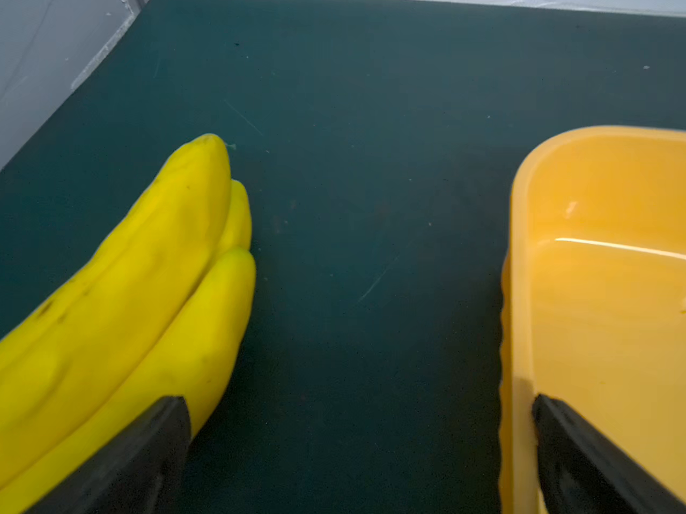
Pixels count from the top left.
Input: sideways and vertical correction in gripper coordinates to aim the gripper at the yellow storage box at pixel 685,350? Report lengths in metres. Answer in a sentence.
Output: The in-plane displacement from the gripper axis to the yellow storage box at pixel 685,350 amounts to 0.145m to the right and 0.034m down.
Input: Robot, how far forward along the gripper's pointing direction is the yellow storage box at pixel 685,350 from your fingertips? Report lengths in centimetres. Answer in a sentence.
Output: The remaining forward travel before the fingers are even with the yellow storage box at pixel 685,350 is 5.6cm.
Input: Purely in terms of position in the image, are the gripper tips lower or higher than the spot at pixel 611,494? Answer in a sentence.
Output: The gripper tips are higher in the image.
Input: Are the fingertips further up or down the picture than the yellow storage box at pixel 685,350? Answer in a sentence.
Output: In the picture, the fingertips appear further down.
